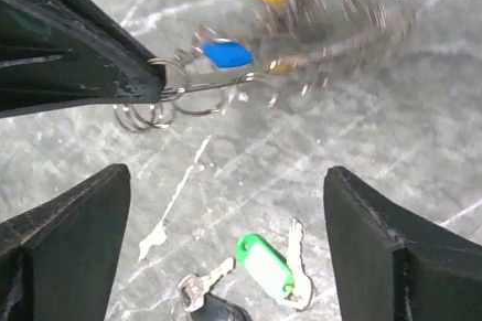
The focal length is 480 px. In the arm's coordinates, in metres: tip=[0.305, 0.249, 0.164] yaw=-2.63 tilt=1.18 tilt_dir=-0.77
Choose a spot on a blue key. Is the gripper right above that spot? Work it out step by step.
Blue key: at (227, 54)
Going straight down, the gripper lands at: (390, 197)
Error right in the picture ≈ -0.062 m
Error up in the picture ≈ 0.077 m
Picture right, in the arm's axes = (cos(yaw), sin(yaw)) = (cos(-2.63), sin(-2.63)) = (-0.872, -0.490)
Picture up, in the arm's axes = (-sin(yaw), cos(yaw)) = (0.490, -0.872)
Move = error right × picture right + error up × picture up = -0.062 × (-0.872, -0.490) + 0.077 × (0.490, -0.872) = (0.092, -0.037) m
New position = tip + move = (0.305, 0.249) + (0.092, -0.037) = (0.397, 0.212) m
Length of the move = √(0.092² + (-0.037)²) = 0.099 m
Lined up (within 0.02 m)? 0.099 ≥ 0.02, so no
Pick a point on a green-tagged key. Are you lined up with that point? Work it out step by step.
Green-tagged key: at (260, 258)
Going straight down, the gripper lands at: (390, 197)
Error right in the picture ≈ -0.085 m
Error up in the picture ≈ -0.036 m
Picture right, in the arm's axes = (cos(yaw), sin(yaw)) = (cos(-2.63), sin(-2.63)) = (-0.872, -0.490)
Picture up, in the arm's axes = (-sin(yaw), cos(yaw)) = (0.490, -0.872)
Move = error right × picture right + error up × picture up = -0.085 × (-0.872, -0.490) + (-0.036) × (0.490, -0.872) = (0.056, 0.073) m
New position = tip + move = (0.305, 0.249) + (0.056, 0.073) = (0.361, 0.322) m
Length of the move = √(0.056² + 0.073²) = 0.092 m
Lined up (within 0.02 m)? 0.092 ≥ 0.02, so no
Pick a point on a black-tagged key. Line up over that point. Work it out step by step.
Black-tagged key: at (221, 317)
Going straight down, the gripper lands at: (390, 197)
Error right in the picture ≈ -0.116 m
Error up in the picture ≈ -0.075 m
Picture right, in the arm's axes = (cos(yaw), sin(yaw)) = (cos(-2.63), sin(-2.63)) = (-0.872, -0.490)
Picture up, in the arm's axes = (-sin(yaw), cos(yaw)) = (0.490, -0.872)
Move = error right × picture right + error up × picture up = -0.116 × (-0.872, -0.490) + (-0.075) × (0.490, -0.872) = (0.064, 0.122) m
New position = tip + move = (0.305, 0.249) + (0.064, 0.122) = (0.369, 0.371) m
Length of the move = √(0.064² + 0.122²) = 0.138 m
Lined up already (within 0.02 m)? 0.138 ≥ 0.02, so no
